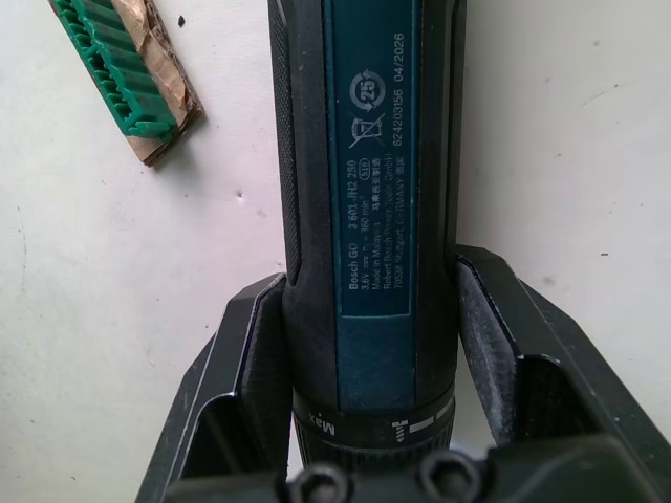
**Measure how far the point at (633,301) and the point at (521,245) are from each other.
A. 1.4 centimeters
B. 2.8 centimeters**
B

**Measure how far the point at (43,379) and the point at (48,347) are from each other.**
1.5 centimeters

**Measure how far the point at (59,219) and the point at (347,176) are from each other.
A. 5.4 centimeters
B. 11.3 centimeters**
B

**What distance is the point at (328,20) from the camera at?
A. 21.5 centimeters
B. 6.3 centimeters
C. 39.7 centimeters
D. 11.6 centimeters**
B

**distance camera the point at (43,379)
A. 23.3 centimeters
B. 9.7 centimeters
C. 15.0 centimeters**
C

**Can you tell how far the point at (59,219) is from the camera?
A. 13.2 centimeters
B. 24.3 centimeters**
A

